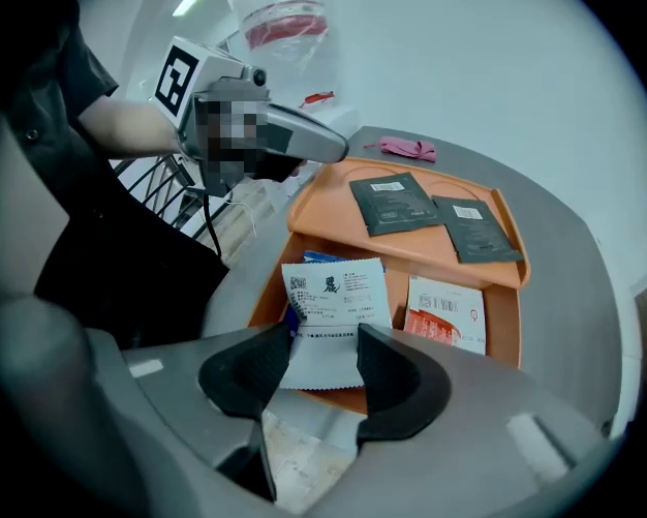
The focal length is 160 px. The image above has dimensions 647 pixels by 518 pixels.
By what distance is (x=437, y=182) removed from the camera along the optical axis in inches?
6.14

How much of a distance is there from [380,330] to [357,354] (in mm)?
29

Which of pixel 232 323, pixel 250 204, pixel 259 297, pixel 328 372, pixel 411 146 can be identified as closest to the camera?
pixel 328 372

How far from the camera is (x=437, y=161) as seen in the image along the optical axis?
1.013 feet

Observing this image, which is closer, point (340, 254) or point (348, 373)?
point (348, 373)

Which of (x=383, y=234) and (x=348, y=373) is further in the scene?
(x=383, y=234)

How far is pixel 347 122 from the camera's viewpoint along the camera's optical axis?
1.233 ft

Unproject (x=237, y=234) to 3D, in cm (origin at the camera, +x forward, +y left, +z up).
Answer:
(131.8, 79.3, 22.1)

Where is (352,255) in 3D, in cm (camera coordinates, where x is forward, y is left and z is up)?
(17.0, -3.2, 0.3)

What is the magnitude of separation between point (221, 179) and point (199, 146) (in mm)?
46

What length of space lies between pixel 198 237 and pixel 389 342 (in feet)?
6.24

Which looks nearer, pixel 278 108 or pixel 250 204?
pixel 278 108

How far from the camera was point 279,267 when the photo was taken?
0.14 metres

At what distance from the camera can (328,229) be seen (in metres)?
0.14

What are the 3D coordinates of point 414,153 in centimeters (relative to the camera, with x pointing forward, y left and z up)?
(30.9, -23.0, 26.3)

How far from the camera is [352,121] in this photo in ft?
1.32

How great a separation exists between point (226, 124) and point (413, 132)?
0.65m

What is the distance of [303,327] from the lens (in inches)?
3.98

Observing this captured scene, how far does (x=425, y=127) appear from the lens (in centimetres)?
38.9

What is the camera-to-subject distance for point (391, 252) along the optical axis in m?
0.12

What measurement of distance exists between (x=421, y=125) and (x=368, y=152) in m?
0.30

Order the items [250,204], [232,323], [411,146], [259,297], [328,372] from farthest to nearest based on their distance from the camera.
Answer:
1. [250,204]
2. [411,146]
3. [232,323]
4. [259,297]
5. [328,372]

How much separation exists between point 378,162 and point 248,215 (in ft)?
5.00
